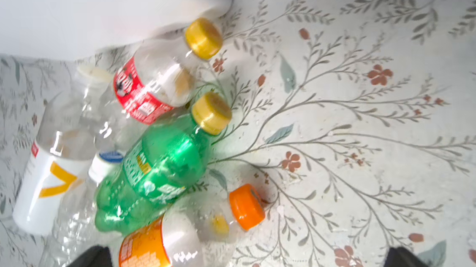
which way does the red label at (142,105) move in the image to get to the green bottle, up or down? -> Down
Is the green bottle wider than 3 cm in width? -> Yes
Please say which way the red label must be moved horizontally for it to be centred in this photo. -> Right
